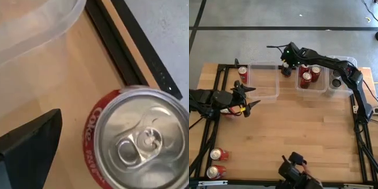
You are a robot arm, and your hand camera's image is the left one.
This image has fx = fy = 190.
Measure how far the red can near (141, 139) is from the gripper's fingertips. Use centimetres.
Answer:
1.9
